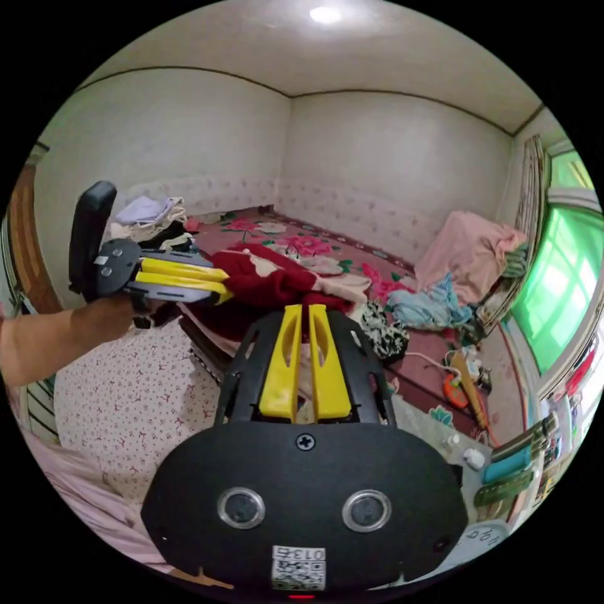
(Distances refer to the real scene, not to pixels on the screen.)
**What's the as-the-crow-flies distance from the spot at pixel (411, 377) to the spot at pixel (270, 221)?**
Close to 2.31 m.

**what depth is the spot at pixel (411, 377) at**
The depth is 0.70 m.

**I'd like to know the distance between the spot at pixel (368, 189) and the spot at pixel (436, 295).**
They're about 1.44 m apart.

**Could you check which is nearer to the camera, the spot at pixel (160, 372) or the spot at pixel (368, 189)?**
The spot at pixel (160, 372) is nearer the lens.

**So how far is the spot at pixel (330, 187) from the spot at pixel (298, 157)?**
My estimate is 0.69 m.

**I want to know how far the spot at pixel (436, 295) is from the camera.**
The spot at pixel (436, 295) sits about 1.04 m away.

**Distance of the spot at pixel (298, 157) from the lens?**
Approximately 1.93 m.

**Tell me how far into the scene the spot at pixel (270, 221) sits, measured from the camera.**
It's roughly 2.19 m from the lens.

